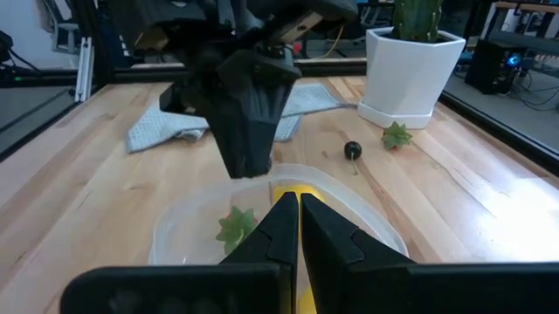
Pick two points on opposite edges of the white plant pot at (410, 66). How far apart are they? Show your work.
Real size ≈ 11.7 cm
Edge pixels: (367, 74), (445, 82)
Size in pixels = √((445 − 367)² + (82 − 74)²) = 78 px
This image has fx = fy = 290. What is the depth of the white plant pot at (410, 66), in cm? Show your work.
Depth = focal length × real size / size in pixels = 290 × 11.7 / 78 = 43.5 cm
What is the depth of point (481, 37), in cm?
346.8
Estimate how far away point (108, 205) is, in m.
0.31
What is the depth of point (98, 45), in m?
0.63
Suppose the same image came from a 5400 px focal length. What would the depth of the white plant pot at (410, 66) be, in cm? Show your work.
Depth = focal length × real size / size in pixels = 5400 × 11.7 / 78 = 810.0 cm
